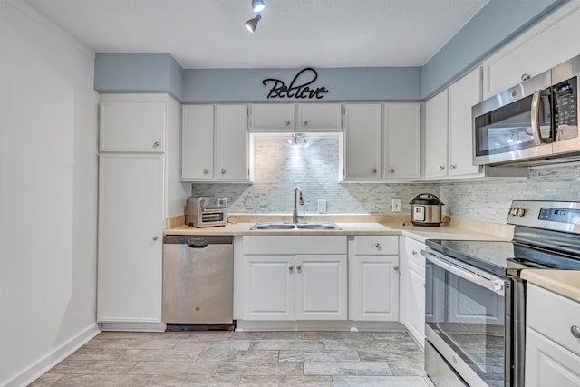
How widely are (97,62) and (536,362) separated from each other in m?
3.37

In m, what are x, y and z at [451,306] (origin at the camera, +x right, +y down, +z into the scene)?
(0.88, 0.61, 1.74)

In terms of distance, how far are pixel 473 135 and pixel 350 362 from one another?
5.62ft

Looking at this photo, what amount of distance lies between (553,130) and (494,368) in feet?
3.43

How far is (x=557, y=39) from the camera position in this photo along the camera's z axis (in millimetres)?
1454

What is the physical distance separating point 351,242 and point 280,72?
5.48 feet

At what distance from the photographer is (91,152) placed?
2594mm

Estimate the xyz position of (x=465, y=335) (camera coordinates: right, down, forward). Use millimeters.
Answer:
(877, 711, 1602)

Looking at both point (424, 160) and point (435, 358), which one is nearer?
point (435, 358)

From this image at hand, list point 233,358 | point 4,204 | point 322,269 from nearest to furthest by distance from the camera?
point 4,204
point 233,358
point 322,269

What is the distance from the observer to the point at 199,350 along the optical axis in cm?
238

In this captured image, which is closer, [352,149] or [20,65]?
[20,65]

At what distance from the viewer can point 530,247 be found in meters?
1.74

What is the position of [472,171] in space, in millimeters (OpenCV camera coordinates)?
(1220, -145, 2141)

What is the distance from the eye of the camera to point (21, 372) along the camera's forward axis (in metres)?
1.92

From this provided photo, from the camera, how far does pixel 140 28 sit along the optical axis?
7.48ft

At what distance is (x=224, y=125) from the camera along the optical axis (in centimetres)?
302

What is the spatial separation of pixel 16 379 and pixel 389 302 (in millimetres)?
2560

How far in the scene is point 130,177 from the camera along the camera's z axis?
2680 mm

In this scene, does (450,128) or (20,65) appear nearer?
(20,65)

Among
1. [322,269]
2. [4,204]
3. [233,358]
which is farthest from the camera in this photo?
[322,269]

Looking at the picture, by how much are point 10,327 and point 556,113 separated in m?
3.00

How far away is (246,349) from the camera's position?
2395 millimetres
